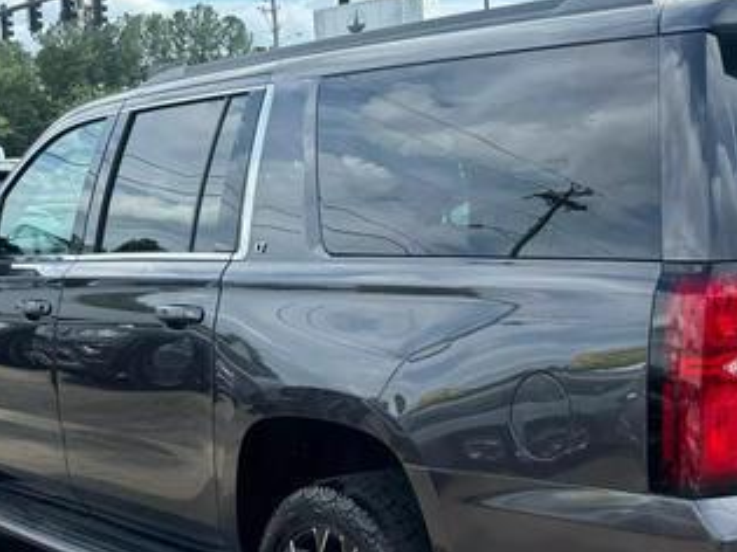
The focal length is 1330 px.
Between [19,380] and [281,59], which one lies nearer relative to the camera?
[281,59]

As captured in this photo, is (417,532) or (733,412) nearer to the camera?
(733,412)

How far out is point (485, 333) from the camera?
2920mm

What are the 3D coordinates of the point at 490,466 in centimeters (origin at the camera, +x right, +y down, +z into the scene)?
(26, 41, 286)

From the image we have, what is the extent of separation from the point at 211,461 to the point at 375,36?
1.29 m

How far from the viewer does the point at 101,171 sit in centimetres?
475

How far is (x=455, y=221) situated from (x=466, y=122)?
0.24 m

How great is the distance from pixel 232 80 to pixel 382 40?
0.66 m

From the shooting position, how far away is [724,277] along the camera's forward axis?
2.56m

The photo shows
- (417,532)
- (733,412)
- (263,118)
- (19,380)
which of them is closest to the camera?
(733,412)

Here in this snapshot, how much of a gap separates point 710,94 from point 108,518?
2751mm

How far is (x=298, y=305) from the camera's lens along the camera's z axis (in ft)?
11.6

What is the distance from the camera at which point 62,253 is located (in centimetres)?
484

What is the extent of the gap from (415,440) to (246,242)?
3.40 feet

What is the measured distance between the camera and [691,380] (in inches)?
99.5

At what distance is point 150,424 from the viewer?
4.11m

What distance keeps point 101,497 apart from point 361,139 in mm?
1702

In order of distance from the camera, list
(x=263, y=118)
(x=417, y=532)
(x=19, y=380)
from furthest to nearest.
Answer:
(x=19, y=380) > (x=263, y=118) > (x=417, y=532)

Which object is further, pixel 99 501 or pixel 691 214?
pixel 99 501

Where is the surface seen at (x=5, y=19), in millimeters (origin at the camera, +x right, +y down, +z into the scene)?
(-9498, -6701, 36980)

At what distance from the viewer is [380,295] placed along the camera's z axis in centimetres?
328

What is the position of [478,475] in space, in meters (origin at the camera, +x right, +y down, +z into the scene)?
(0.24, 0.44, 2.89)

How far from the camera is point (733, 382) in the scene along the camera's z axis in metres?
2.52
